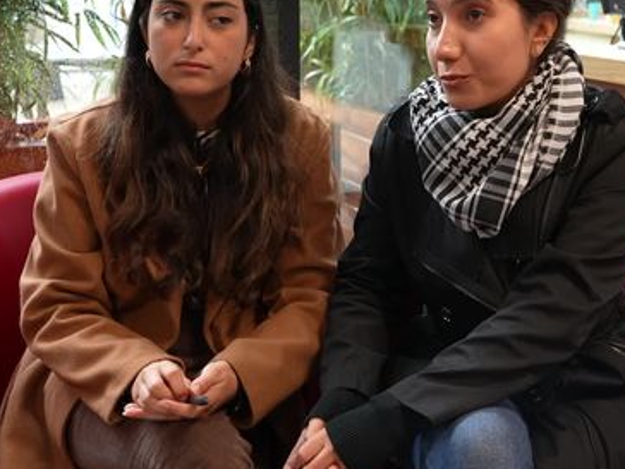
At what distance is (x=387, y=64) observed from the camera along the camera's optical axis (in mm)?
2771

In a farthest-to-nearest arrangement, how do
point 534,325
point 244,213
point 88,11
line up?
point 88,11, point 244,213, point 534,325

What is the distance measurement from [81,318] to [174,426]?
22cm

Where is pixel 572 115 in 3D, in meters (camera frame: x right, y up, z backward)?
(0.34, 0.16, -1.25)

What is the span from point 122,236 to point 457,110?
0.51 meters

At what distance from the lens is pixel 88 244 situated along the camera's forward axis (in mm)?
1432

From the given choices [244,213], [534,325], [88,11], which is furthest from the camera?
[88,11]

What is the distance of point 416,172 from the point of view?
1.43 meters

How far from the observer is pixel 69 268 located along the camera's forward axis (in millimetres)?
1405

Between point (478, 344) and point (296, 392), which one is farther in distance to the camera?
point (296, 392)

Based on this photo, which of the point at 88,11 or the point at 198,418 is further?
the point at 88,11

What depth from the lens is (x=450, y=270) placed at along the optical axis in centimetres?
135

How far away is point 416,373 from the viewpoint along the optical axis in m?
1.24

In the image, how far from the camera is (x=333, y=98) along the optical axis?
266cm

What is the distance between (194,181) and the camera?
147 centimetres

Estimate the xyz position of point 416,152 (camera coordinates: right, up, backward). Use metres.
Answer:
(0.15, 0.12, -1.42)

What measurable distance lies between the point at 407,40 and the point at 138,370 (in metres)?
1.70

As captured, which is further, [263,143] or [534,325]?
[263,143]

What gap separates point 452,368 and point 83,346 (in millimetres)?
509

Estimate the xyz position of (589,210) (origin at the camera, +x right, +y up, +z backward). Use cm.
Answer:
(36, 3, -124)

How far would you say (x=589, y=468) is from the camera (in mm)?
1154

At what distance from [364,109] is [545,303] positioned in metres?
1.60

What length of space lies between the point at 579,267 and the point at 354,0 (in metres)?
1.59
